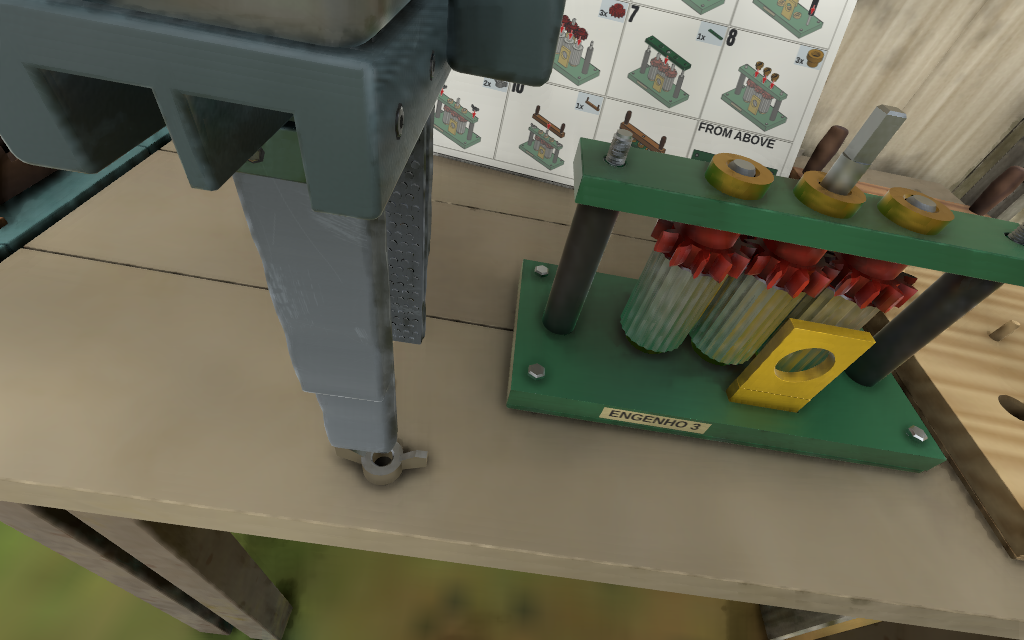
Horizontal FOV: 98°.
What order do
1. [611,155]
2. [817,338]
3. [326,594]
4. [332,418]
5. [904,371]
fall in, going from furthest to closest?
[326,594] > [904,371] > [817,338] > [611,155] > [332,418]

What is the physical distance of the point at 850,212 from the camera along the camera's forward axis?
229 millimetres

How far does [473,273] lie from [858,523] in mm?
312

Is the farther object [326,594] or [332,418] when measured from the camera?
[326,594]

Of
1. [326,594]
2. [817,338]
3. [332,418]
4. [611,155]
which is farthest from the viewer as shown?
[326,594]

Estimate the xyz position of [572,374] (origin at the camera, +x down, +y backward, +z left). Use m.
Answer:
(0.035, -0.292, -0.039)

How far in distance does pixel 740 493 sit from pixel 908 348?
15.2cm

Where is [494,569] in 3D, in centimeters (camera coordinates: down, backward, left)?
(53.3, -95.9, 3.7)

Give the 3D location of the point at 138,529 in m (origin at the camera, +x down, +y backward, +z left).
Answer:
(0.186, -0.398, 0.331)

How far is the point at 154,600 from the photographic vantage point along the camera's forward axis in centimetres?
62.7

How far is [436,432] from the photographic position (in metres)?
0.272

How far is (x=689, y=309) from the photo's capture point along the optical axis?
0.903ft

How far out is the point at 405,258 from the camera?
0.176m

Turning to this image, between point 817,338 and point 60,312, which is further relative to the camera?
point 60,312

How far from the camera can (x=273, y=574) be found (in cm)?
88.9

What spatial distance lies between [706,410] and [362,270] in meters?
0.256

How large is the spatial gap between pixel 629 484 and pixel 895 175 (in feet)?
2.452

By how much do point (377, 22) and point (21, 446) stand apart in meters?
0.313

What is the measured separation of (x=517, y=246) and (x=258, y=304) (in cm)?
21.5

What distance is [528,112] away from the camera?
0.481m

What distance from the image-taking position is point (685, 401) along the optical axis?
0.291m

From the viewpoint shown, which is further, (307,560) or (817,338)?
(307,560)

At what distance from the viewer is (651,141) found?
1.569ft
